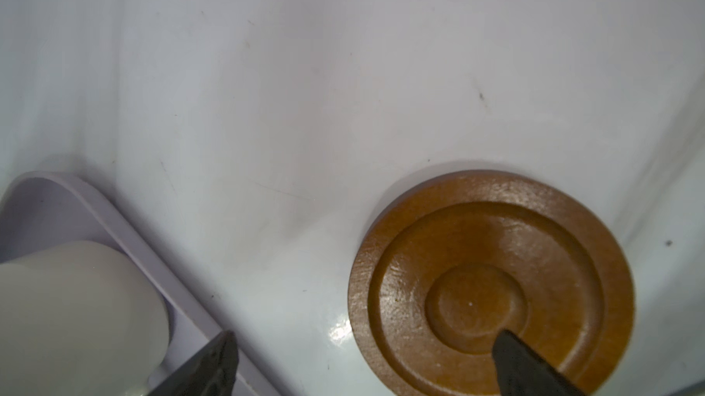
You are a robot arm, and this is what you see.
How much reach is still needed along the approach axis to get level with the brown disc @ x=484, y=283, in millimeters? 21 mm.
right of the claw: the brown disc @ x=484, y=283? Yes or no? yes
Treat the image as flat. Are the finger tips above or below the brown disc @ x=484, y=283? Below.
